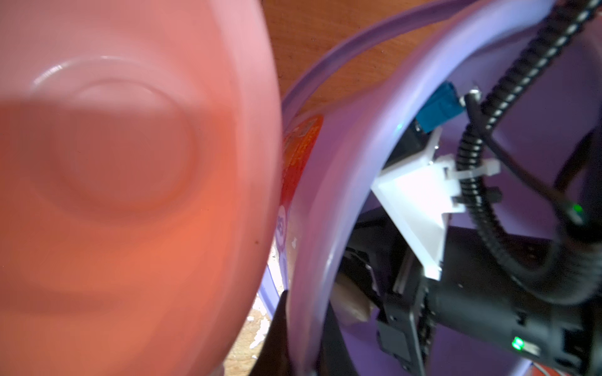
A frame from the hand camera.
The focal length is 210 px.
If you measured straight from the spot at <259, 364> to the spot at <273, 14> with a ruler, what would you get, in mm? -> 274 mm or so.
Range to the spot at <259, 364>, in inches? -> I'd estimate 2.4 in.
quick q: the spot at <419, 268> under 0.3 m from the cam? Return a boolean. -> true
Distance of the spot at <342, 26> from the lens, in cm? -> It's 25.2 cm away.
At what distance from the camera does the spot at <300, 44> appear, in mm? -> It's about 239 mm away.
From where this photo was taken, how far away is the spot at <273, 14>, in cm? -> Roughly 22.6 cm from the viewpoint.
